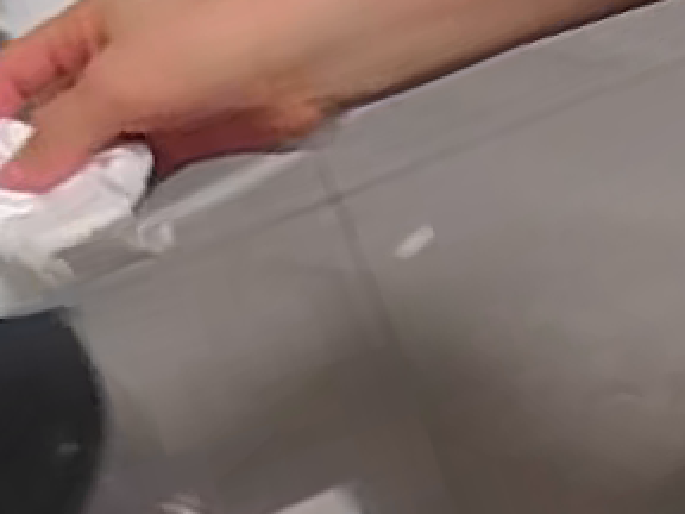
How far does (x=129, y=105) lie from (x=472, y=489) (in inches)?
34.00

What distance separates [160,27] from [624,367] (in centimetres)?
90.6

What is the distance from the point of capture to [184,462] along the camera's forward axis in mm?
1262

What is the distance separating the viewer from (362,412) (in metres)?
1.264

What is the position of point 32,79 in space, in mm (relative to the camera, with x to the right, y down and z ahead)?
(-112, -65, 518)

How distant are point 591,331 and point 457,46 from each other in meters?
0.849

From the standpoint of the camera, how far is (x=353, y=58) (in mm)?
470

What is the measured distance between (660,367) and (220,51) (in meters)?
0.918

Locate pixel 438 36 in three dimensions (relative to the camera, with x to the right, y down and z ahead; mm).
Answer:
(33, -75, 469)

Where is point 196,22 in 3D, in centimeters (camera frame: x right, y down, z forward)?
(-4.9, -8.0, 48.0)

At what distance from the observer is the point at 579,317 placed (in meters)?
1.284

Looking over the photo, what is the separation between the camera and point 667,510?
4.007 ft

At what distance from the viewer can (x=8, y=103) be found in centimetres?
52.3

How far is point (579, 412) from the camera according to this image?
1.295m

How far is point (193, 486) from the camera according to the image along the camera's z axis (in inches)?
48.45

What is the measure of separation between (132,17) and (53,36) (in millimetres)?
35

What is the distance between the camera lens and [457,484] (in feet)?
4.192
